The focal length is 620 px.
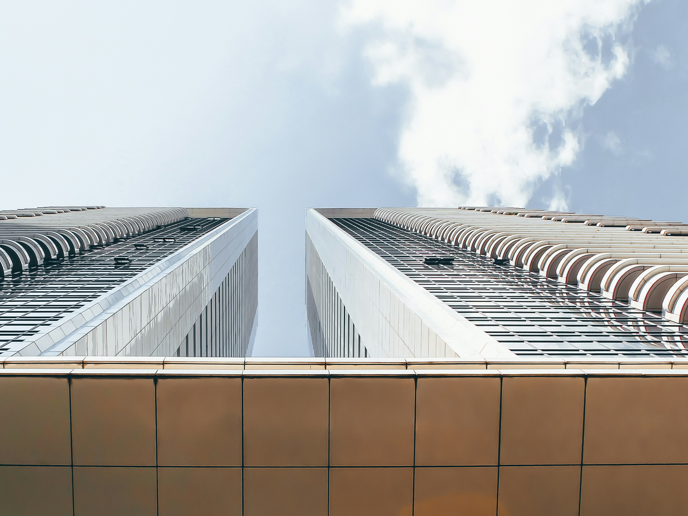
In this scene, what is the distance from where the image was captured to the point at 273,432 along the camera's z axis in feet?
40.0

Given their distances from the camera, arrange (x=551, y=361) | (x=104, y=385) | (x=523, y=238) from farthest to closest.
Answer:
(x=523, y=238) → (x=551, y=361) → (x=104, y=385)

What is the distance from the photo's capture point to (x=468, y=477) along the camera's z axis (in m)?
12.5

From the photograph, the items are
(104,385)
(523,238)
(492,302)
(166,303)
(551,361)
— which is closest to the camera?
(104,385)

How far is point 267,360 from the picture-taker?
543 inches

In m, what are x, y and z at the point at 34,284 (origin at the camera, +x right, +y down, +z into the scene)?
(-17.97, 1.52, 34.63)

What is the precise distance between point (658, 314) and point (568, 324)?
192 inches

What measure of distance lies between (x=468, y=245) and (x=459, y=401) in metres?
50.1

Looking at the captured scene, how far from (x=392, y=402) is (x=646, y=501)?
5435 millimetres

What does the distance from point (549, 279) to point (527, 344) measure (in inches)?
759

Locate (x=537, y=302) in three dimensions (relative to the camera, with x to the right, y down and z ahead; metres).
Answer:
(9.31, 2.17, 31.08)

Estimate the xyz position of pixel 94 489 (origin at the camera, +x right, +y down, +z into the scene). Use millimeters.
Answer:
(-4988, 4610, 11850)

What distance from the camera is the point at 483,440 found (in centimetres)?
1258

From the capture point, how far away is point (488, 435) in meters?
12.6

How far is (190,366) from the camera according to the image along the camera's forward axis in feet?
42.0

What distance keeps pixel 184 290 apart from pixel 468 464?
122 feet

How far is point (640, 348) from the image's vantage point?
2088 centimetres

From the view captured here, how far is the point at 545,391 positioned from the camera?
12688 mm

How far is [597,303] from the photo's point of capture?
3049cm

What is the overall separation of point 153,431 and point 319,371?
3527 mm

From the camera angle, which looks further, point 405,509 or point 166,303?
point 166,303

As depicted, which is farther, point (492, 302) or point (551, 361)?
point (492, 302)
